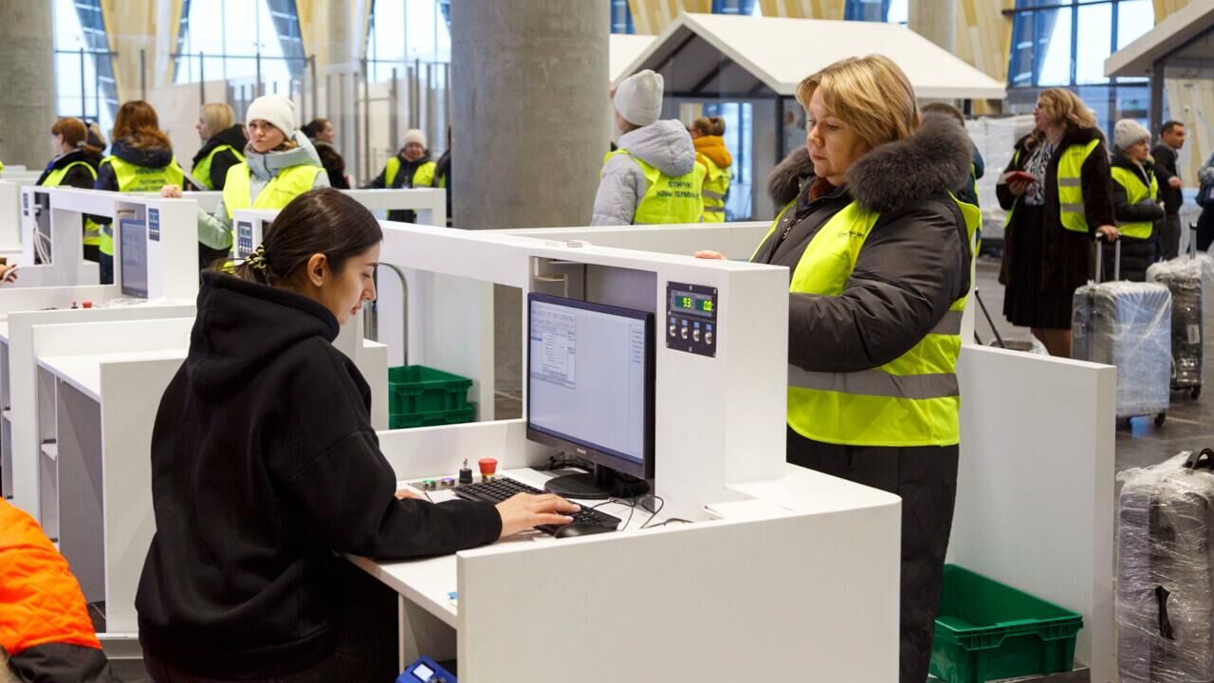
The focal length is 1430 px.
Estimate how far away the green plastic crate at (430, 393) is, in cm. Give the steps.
Edge pixels: (388, 389), (472, 386)
Real span ≈ 30.5 cm
Span in the image = √((472 - 388)² + (389 - 386)²) = 84 px
Depth = focal length · real span / span in the image = 1430 · 30.5 / 84 = 519.2 cm
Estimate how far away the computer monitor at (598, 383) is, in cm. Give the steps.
Edge pixels: (588, 301), (588, 499)
Real span ≈ 37.3 cm
Span in the image = 499 - 301 = 198 px
Depth = focal length · real span / span in the image = 1430 · 37.3 / 198 = 269.4 cm
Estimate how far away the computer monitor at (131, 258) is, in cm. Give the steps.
Edge pixels: (131, 218), (133, 297)
Real span ≈ 29.4 cm
Span in the image = √((133 - 131)² + (297 - 218)²) = 79 px
Depth = focal length · real span / span in the image = 1430 · 29.4 / 79 = 532.2 cm
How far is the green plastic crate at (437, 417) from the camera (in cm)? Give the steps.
Edge pixels: (389, 420), (475, 413)
Real span ≈ 31.4 cm
Span in the image = √((475 - 389)² + (420 - 413)²) = 86 px
Depth = focal length · real span / span in the image = 1430 · 31.4 / 86 = 522.1 cm
